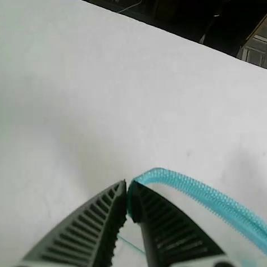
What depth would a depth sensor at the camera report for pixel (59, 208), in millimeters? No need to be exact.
approximately 285 mm
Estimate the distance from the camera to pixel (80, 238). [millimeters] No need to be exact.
approximately 88 mm
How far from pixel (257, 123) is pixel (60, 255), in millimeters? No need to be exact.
approximately 321 mm
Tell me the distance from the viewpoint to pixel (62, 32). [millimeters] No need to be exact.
approximately 352 mm
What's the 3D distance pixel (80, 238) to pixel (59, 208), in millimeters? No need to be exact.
approximately 212 mm
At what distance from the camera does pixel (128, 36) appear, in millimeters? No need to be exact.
approximately 360 mm
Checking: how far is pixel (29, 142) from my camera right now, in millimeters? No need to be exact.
approximately 304 mm
